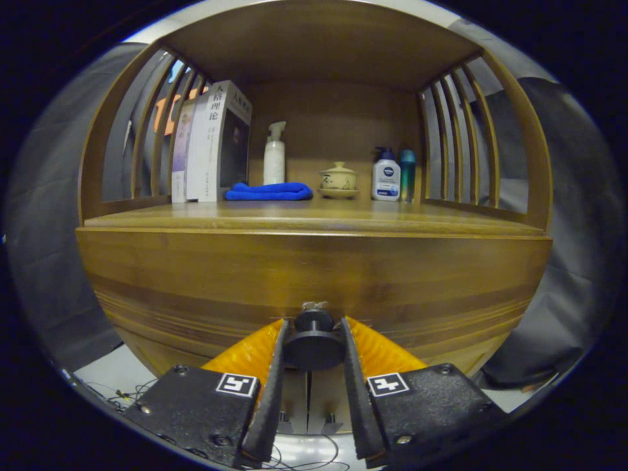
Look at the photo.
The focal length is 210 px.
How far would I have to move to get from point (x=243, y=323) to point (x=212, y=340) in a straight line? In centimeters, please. 4.2 centimetres
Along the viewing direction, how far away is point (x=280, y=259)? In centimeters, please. 13.0 centimetres
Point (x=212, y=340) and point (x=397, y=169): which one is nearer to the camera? point (x=212, y=340)
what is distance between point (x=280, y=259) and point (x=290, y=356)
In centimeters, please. 6.8 centimetres
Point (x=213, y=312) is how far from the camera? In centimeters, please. 13.8 centimetres
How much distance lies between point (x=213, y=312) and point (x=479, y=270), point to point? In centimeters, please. 21.0 centimetres
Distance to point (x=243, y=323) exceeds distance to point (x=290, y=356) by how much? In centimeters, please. 3.7 centimetres
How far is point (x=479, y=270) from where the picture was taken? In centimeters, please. 13.2 centimetres
